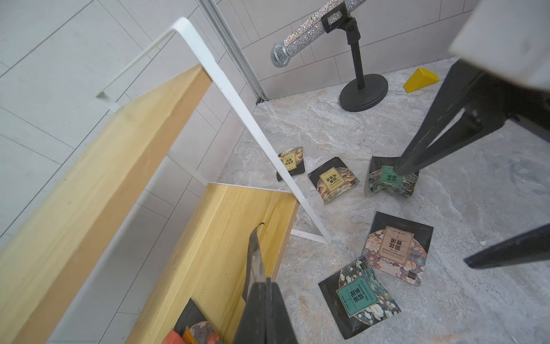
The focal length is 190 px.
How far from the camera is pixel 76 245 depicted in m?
0.087

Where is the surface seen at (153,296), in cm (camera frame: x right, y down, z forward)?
(-16.7, 15.8, 28.2)

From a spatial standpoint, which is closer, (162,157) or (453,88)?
(162,157)

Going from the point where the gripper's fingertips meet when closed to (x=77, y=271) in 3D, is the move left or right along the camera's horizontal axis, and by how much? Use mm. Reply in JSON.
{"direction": "left", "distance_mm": 85}

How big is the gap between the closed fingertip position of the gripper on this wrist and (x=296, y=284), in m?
0.285

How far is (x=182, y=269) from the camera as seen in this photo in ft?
0.919

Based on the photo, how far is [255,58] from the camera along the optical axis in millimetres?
659

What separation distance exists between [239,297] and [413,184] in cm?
32.1

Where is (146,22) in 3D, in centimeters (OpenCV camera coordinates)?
(-28.9, -35.4, 46.0)

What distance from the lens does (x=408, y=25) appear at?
0.447 metres

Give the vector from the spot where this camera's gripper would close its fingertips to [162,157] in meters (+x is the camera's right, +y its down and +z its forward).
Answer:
(-0.059, -0.063, 0.013)

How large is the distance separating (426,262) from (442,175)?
139 mm

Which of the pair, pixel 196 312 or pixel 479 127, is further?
pixel 196 312

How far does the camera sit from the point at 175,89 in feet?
0.439

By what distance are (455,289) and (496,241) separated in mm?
81

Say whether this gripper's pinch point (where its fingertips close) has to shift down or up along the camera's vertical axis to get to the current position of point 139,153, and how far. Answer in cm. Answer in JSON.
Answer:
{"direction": "up", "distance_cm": 6.4}

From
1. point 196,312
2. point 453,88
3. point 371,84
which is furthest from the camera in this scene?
point 371,84

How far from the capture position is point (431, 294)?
10.10 inches

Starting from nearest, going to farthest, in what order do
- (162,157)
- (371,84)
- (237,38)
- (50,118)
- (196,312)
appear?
(162,157) → (196,312) → (50,118) → (371,84) → (237,38)

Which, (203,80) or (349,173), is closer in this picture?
(203,80)

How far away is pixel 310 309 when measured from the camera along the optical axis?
31.7 centimetres

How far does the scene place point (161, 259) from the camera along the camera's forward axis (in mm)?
535

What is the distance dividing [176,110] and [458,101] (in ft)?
0.605

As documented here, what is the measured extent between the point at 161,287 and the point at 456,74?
385 mm

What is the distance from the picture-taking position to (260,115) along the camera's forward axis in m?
0.697

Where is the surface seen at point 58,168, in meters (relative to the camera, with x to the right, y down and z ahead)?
(-0.414, -0.024, 0.380)

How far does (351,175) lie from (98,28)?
1.954 feet
